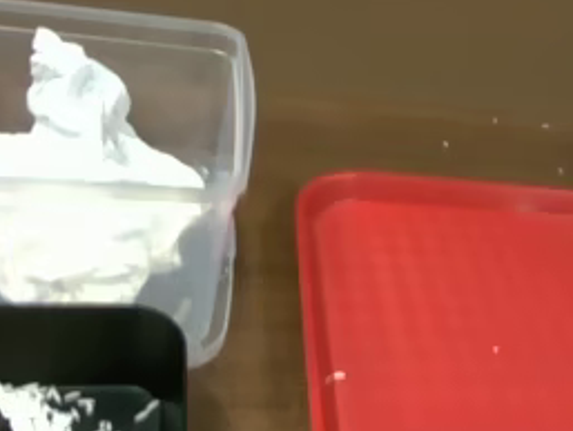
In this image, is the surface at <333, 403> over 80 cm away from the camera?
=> nope
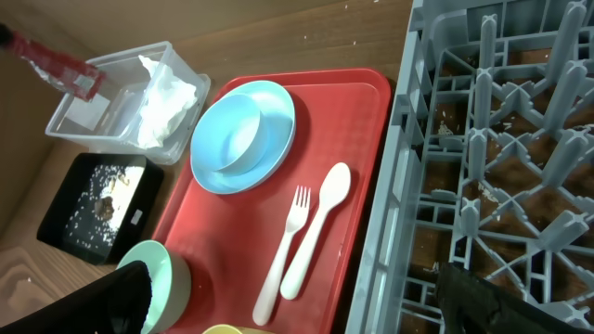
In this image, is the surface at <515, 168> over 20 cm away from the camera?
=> yep
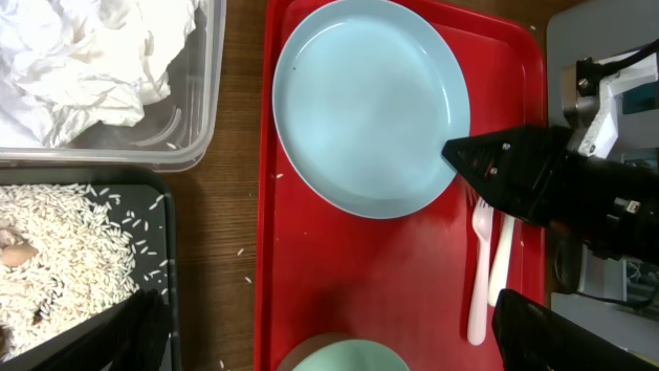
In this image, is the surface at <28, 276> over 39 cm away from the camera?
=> nope
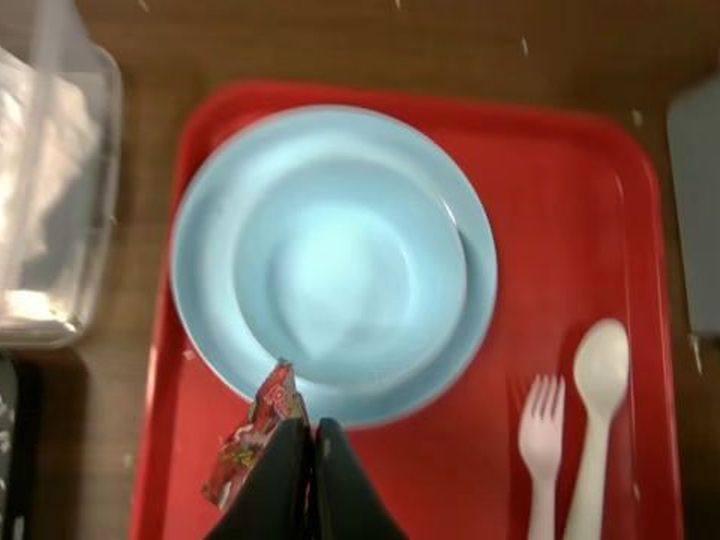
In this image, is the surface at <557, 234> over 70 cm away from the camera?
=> nope
